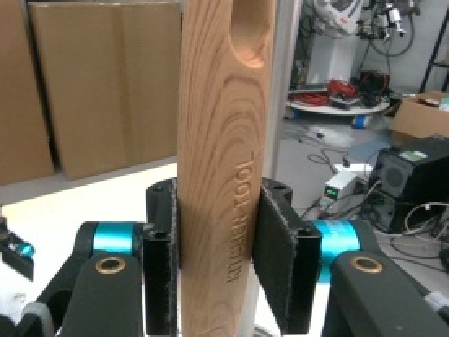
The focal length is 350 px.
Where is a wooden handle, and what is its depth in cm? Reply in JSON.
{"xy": [220, 241], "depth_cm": 9.6}
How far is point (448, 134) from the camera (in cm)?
216.3
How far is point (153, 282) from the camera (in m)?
0.081
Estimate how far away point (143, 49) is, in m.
1.887
